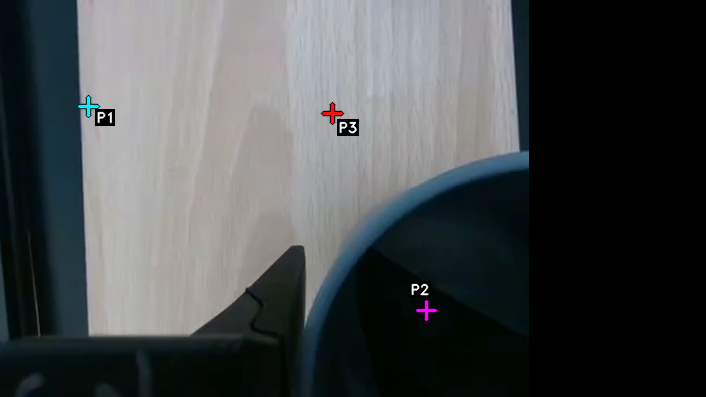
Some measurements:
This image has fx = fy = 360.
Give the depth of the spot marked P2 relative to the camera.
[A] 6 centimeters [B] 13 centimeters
A
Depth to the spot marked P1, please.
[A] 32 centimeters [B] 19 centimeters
B
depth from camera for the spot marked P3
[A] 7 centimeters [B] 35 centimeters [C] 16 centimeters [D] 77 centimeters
C
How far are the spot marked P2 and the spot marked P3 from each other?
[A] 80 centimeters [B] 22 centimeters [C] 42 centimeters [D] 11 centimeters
D
